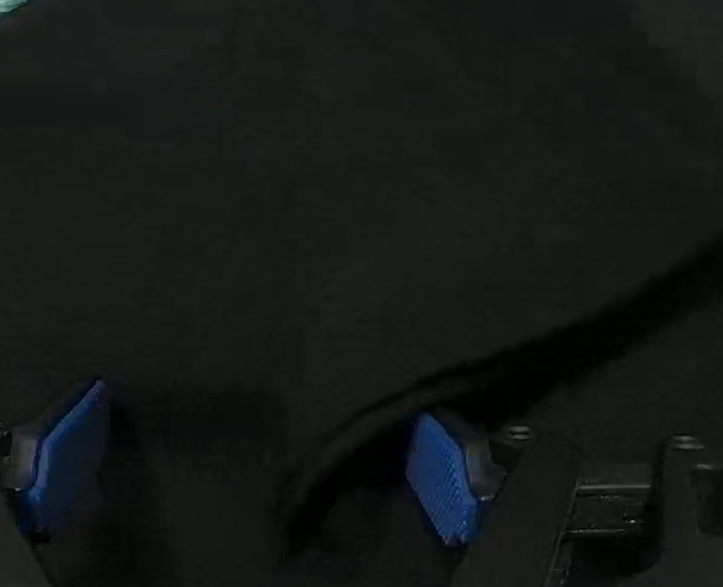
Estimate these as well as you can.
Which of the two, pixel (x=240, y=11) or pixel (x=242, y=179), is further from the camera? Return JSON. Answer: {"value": "pixel (x=240, y=11)"}
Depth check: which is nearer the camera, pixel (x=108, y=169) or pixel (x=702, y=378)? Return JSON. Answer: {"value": "pixel (x=702, y=378)"}
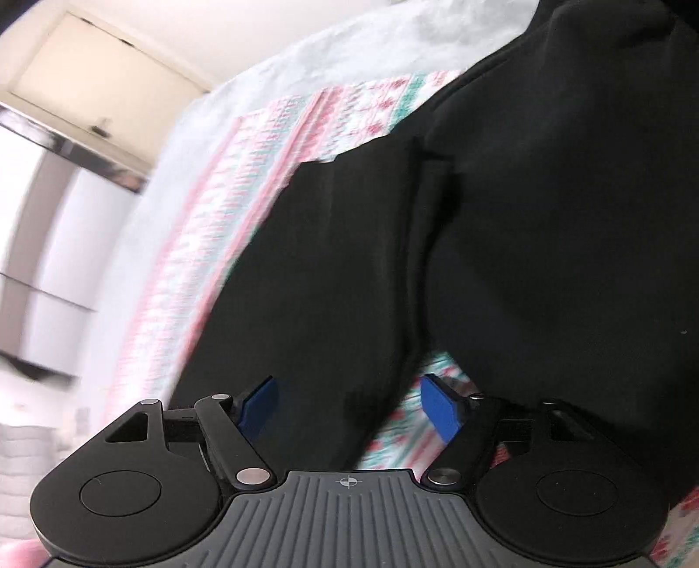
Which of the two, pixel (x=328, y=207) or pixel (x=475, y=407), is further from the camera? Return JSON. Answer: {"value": "pixel (x=328, y=207)"}
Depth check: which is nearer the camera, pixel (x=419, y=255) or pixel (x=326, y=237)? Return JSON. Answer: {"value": "pixel (x=419, y=255)"}
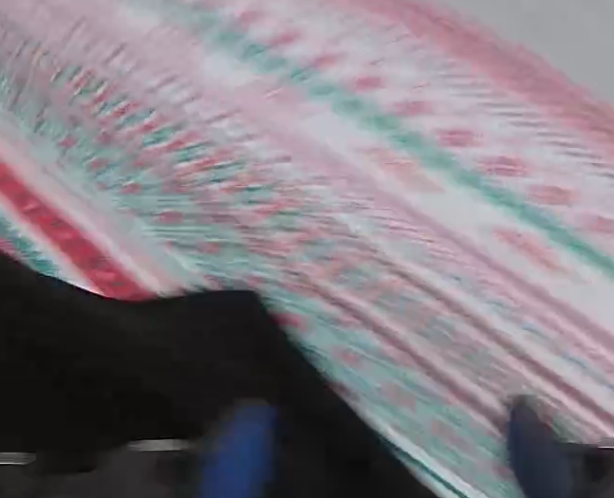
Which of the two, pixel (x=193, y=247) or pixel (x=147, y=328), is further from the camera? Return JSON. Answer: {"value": "pixel (x=193, y=247)"}
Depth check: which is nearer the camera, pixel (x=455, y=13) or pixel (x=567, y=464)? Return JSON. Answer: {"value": "pixel (x=567, y=464)"}
